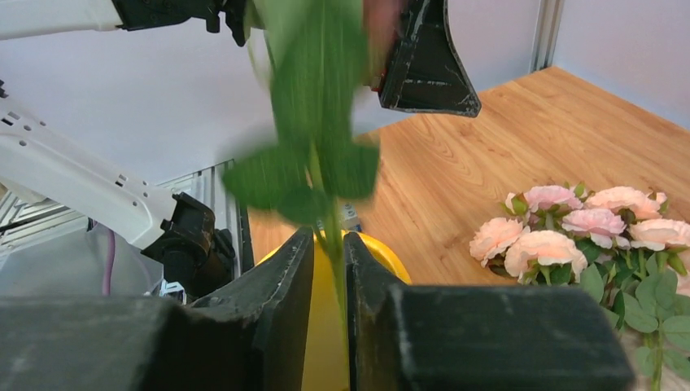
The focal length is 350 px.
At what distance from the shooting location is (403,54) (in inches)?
9.66

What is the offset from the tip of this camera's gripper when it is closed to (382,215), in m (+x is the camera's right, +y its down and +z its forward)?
(0.070, 0.017, 0.404)

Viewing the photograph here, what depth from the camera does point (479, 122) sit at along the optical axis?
2.185 ft

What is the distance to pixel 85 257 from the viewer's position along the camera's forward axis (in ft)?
2.079

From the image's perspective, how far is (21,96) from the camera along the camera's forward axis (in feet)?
1.906

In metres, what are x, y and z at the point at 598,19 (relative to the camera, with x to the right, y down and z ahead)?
(0.468, -0.317, 0.629)

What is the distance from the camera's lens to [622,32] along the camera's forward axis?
59.8 cm

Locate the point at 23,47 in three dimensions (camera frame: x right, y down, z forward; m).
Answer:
(-0.494, -0.226, 0.537)

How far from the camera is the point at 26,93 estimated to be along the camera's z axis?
0.580m

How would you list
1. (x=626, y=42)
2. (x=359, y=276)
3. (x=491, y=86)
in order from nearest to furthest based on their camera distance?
(x=359, y=276)
(x=626, y=42)
(x=491, y=86)

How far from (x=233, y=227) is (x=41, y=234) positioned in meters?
0.447

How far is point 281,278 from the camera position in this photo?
0.300 feet

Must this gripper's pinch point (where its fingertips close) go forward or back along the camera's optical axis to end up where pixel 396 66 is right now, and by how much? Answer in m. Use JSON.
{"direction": "forward", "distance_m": 0.101}

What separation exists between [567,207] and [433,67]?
28.7 cm

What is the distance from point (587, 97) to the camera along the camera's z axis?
0.651 m

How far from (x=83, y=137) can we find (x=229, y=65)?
308 millimetres

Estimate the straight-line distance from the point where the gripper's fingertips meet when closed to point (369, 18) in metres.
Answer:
0.171

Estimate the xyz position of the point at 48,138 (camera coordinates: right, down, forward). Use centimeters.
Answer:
(-29.2, -5.5, 34.4)

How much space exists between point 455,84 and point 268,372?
251mm

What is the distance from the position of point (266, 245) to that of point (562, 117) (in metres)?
0.567

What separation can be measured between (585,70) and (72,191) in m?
0.874

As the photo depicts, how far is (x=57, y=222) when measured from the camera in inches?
28.74

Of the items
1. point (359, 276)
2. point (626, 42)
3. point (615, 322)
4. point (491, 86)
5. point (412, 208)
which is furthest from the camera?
point (491, 86)

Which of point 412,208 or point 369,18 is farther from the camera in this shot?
point 412,208

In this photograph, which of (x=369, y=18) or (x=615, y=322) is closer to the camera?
(x=369, y=18)

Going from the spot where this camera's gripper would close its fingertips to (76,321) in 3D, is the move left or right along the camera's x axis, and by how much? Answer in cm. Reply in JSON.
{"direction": "left", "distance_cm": 1.9}

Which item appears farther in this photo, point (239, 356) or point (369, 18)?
point (369, 18)
